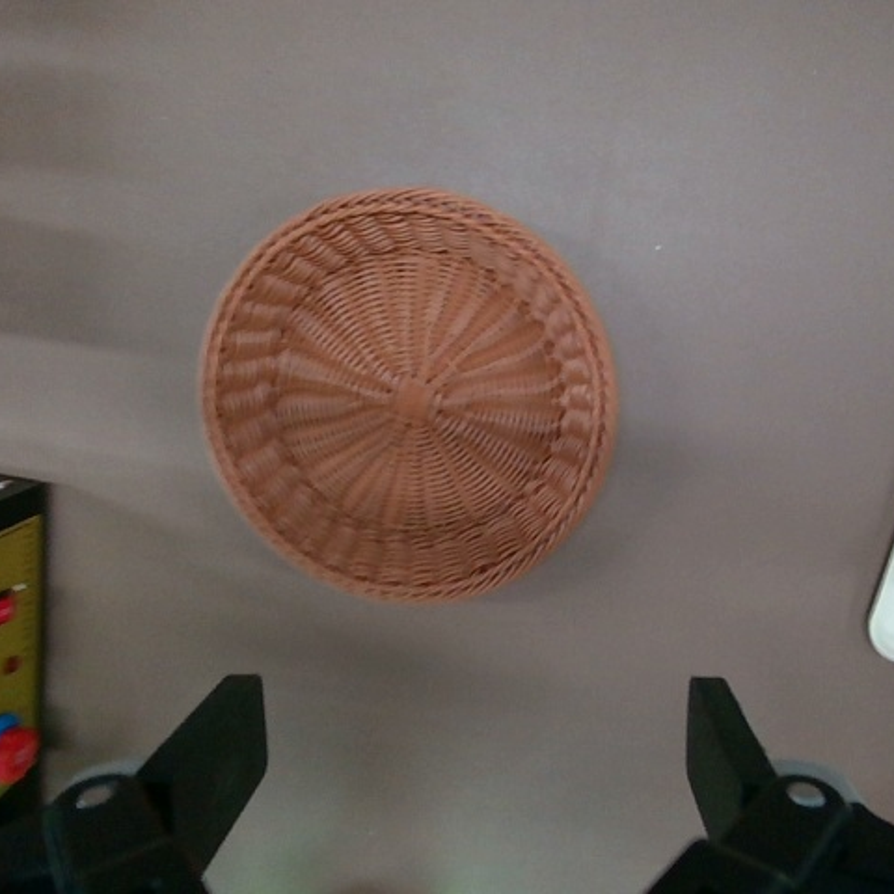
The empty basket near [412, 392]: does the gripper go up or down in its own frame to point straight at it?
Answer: up
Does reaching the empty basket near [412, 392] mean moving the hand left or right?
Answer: left
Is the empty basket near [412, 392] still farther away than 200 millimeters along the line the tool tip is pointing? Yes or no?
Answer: yes
